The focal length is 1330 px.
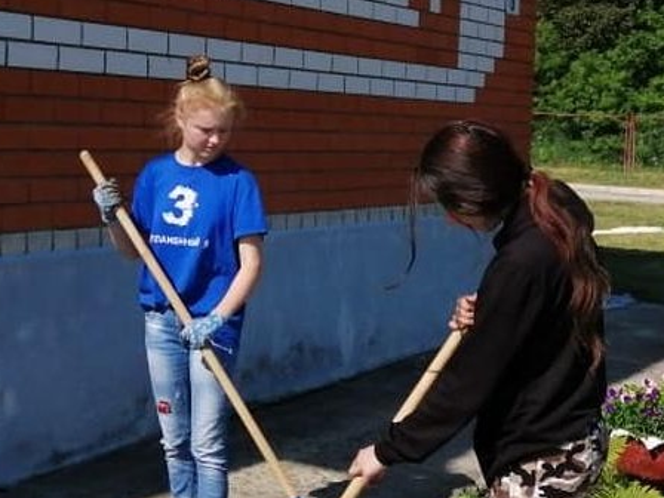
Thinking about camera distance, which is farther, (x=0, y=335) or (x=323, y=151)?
(x=323, y=151)

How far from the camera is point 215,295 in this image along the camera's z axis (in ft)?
14.8

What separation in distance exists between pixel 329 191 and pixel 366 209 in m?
0.44

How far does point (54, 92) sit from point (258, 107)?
1.51 metres

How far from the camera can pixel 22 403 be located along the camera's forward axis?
18.4 feet

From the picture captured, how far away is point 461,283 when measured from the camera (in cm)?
904

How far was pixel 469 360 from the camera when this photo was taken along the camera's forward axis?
291 cm

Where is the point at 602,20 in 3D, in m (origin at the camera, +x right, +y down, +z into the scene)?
(10.85, -9.24, 52.80)

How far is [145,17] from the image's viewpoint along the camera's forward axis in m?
6.29

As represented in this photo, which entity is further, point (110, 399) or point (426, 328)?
point (426, 328)

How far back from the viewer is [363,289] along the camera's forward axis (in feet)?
26.1

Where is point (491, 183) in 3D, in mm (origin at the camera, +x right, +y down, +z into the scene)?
(350, -146, 2912)

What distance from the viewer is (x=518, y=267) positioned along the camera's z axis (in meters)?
2.88

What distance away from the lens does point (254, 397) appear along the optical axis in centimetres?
709

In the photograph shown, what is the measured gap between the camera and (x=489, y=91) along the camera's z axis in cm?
929

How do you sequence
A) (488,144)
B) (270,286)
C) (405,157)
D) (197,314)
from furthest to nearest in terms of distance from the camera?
(405,157)
(270,286)
(197,314)
(488,144)

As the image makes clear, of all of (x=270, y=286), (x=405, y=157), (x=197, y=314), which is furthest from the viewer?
(x=405, y=157)

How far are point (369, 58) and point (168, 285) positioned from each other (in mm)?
4007

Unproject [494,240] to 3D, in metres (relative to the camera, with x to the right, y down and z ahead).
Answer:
(0.37, -0.02, 3.01)

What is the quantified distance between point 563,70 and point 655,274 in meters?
27.3

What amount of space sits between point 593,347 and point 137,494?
9.76 feet

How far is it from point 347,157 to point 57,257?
249 cm

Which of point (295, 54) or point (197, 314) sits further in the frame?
point (295, 54)
